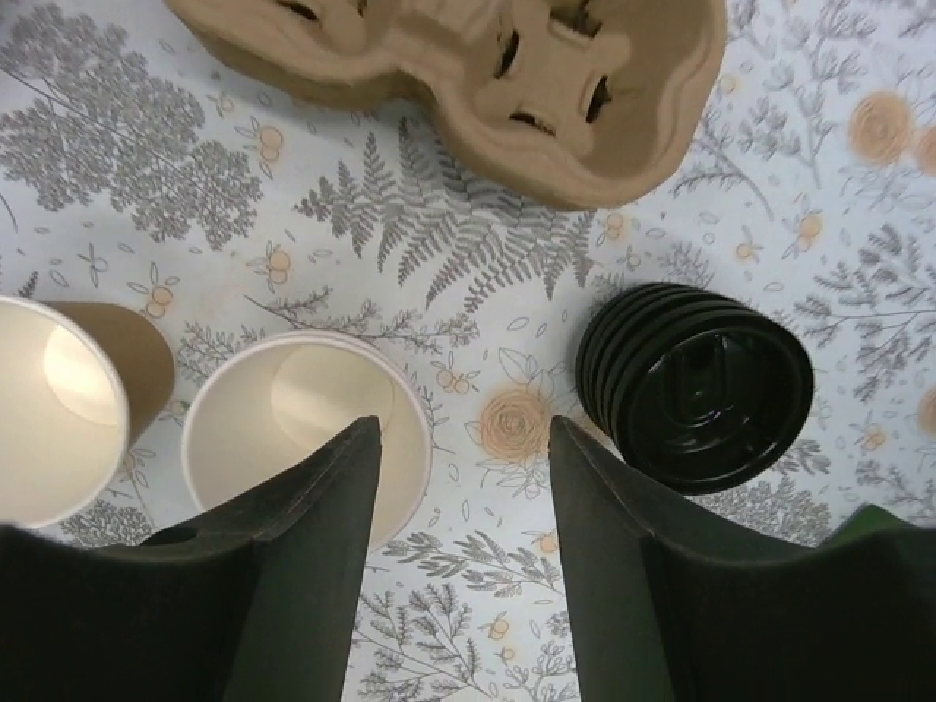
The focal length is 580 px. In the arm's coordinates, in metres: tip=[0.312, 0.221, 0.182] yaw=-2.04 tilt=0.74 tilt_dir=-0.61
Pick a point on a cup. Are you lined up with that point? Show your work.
Cup: pixel (108, 347)
Where the gripper would land if lowered straight down: (428, 350)
Error right in the picture: about -0.125 m
Error up in the picture: about 0.014 m
Picture right, in the arm's axes = (cos(yaw), sin(yaw)) = (cos(-2.04), sin(-2.04)) = (-0.452, -0.892)
Picture up, in the arm's axes = (-sin(yaw), cos(yaw)) = (0.892, -0.452)
Move = error right * picture right + error up * picture up = -0.125 * (-0.452, -0.892) + 0.014 * (0.892, -0.452) = (0.069, 0.105) m
Target = tip + move = (0.312, 0.221) + (0.069, 0.105) = (0.381, 0.326) m
Length of the move = sqrt(0.069^2 + 0.105^2) = 0.126 m
Lined up (within 0.02 m)? 0.126 >= 0.02, so no
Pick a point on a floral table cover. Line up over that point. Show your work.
Floral table cover: pixel (173, 190)
Where the gripper would land if lowered straight down: (428, 350)
Error right in the picture: about -0.125 m
Error up in the picture: about 0.081 m
Picture right, in the arm's axes = (cos(yaw), sin(yaw)) = (cos(-2.04), sin(-2.04)) = (-0.452, -0.892)
Picture up, in the arm's axes = (-sin(yaw), cos(yaw)) = (0.892, -0.452)
Move = error right * picture right + error up * picture up = -0.125 * (-0.452, -0.892) + 0.081 * (0.892, -0.452) = (0.129, 0.075) m
Target = tip + move = (0.312, 0.221) + (0.129, 0.075) = (0.441, 0.296) m
Length of the move = sqrt(0.129^2 + 0.075^2) = 0.149 m
Already lined up (within 0.02 m)? 0.149 >= 0.02, so no
